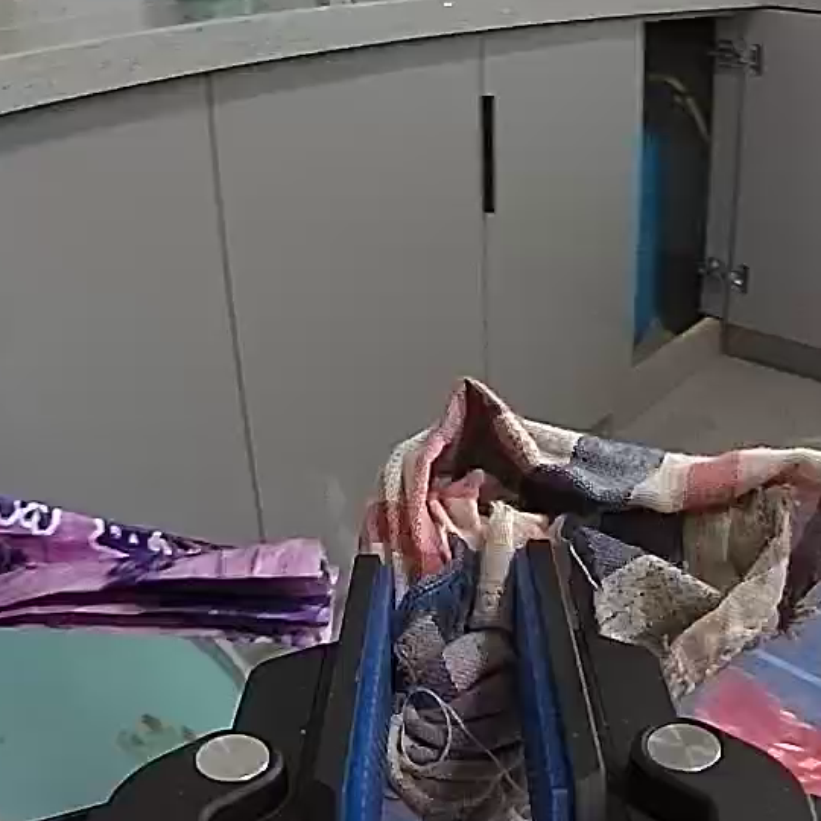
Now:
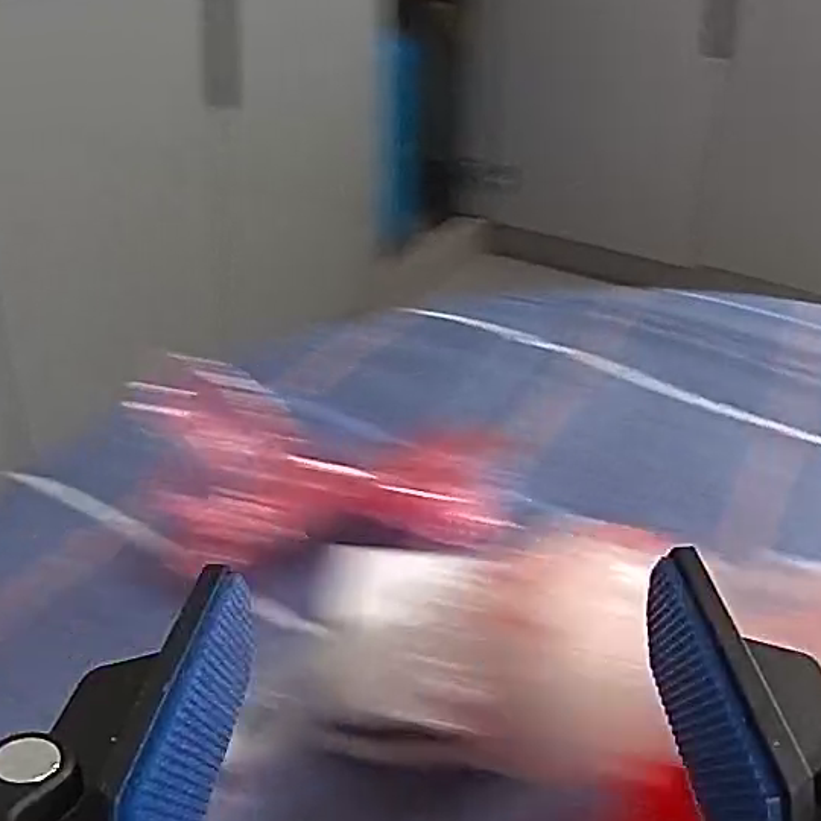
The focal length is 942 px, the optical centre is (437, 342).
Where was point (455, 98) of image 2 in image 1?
[694, 196]
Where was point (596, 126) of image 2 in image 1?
out of view
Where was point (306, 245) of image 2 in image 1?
[556, 352]
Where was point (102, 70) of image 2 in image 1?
[367, 175]
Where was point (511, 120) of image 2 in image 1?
[751, 221]
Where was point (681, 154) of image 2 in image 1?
out of view
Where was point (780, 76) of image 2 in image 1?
out of view
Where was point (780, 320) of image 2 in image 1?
out of view
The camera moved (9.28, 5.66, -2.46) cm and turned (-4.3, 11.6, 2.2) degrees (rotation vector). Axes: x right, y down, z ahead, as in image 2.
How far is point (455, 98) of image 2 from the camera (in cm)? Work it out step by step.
Match in image 1: (694, 196)
Lens distortion: too large to triangulate
Depth ~ 193.2 cm
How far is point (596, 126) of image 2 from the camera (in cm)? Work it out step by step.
Match in image 1: out of view, so can't triangulate
Depth ~ 181.2 cm
